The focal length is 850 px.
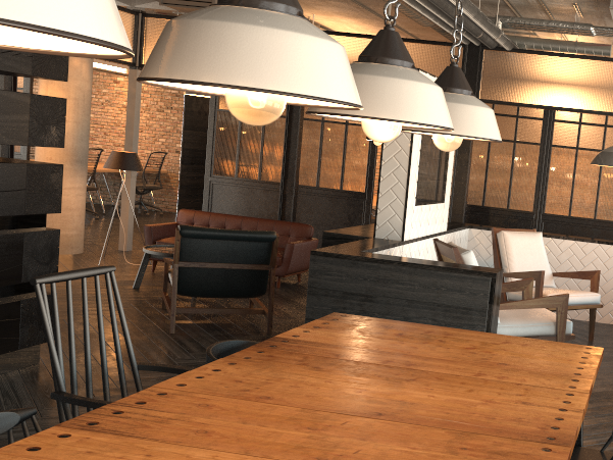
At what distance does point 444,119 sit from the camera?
205cm

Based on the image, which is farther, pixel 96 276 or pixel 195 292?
pixel 195 292

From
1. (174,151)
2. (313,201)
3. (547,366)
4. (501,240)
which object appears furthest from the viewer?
(174,151)

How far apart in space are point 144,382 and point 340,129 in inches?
241

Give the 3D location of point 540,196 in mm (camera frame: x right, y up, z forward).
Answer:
(2753, 423, 9986)

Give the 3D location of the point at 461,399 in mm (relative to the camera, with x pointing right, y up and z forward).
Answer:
(442, -496, 2457)

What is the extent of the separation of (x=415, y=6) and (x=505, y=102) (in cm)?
214

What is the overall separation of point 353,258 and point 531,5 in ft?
14.3

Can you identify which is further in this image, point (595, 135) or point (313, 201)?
point (313, 201)

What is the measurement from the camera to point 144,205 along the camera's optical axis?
604 inches

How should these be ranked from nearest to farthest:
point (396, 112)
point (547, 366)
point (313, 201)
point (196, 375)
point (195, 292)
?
1. point (396, 112)
2. point (196, 375)
3. point (547, 366)
4. point (195, 292)
5. point (313, 201)

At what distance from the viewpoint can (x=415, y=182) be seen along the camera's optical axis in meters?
6.59

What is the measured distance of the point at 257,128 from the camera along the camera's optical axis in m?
11.4

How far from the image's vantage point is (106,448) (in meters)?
2.01

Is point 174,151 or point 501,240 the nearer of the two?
point 501,240

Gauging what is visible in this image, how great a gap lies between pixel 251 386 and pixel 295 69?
1.34 m

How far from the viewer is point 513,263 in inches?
290

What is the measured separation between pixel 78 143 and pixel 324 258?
18.0ft

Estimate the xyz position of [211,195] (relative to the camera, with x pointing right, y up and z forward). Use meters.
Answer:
(-1.13, 0.44, 11.68)

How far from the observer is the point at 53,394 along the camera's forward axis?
2.67m

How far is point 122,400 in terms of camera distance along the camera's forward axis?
2.37m

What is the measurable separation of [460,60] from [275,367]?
280 inches

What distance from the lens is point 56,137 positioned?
557cm
